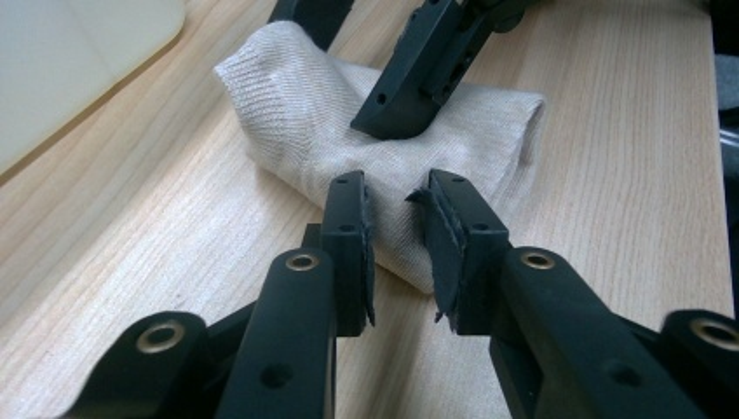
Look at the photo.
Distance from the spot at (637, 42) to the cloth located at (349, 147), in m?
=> 0.170 m or so.
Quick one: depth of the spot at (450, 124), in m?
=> Depth: 0.106 m.
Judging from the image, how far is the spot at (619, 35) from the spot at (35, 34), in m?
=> About 0.237 m, straight-line.
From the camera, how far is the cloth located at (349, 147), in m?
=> It's about 0.100 m away.
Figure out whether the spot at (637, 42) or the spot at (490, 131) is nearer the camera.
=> The spot at (490, 131) is nearer.
